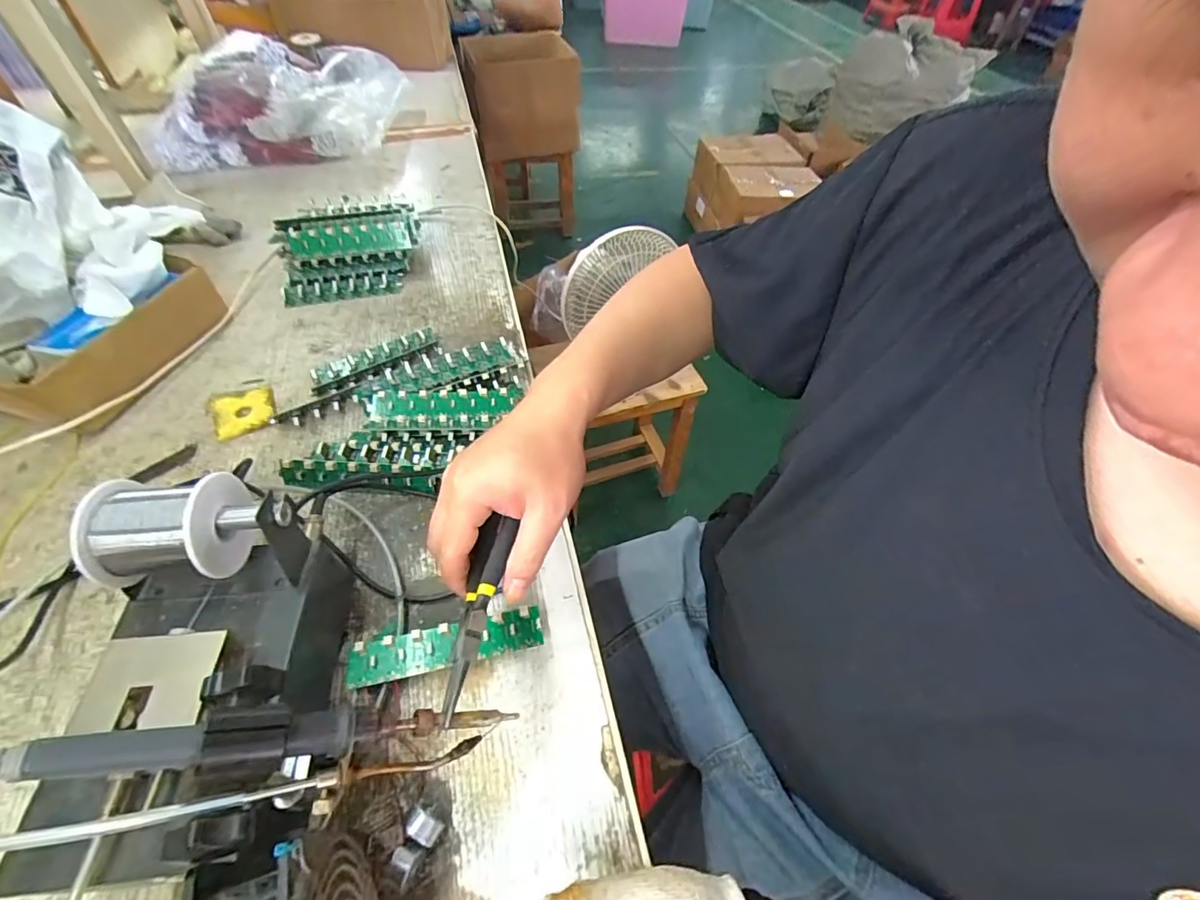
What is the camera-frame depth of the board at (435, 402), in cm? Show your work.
Edge pixels: (367, 408), (519, 400)
Actual size across the view ≈ 15.3 cm
Apparent size = sqrt((519 - 367)^2 + (408 - 400)^2) = 152 px
Focal length ≈ 510 px
Distance = focal length * actual size / apparent size = 510 * 15.3 / 152 = 51.3 cm
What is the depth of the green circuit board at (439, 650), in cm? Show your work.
Edge pixels: (344, 669), (542, 623)
Actual size across the view ≈ 15.0 cm
Apparent size = sqrt((542 - 344)^2 + (669 - 623)^2) = 203 px
Distance = focal length * actual size / apparent size = 510 * 15.0 / 203 = 37.7 cm
